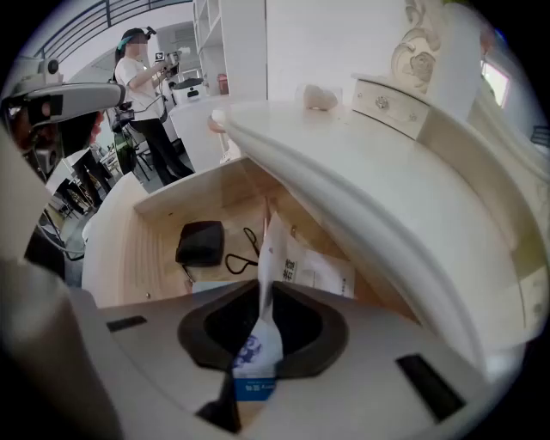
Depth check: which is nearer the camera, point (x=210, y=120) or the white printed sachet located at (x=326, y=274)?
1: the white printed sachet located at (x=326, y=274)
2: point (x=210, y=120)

1

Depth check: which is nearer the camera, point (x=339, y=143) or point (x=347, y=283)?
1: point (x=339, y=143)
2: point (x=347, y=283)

1

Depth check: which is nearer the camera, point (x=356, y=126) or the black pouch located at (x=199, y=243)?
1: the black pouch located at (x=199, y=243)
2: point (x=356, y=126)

2

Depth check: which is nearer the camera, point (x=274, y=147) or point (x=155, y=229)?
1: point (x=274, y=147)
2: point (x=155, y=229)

1

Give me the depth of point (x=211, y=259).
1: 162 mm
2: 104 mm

1

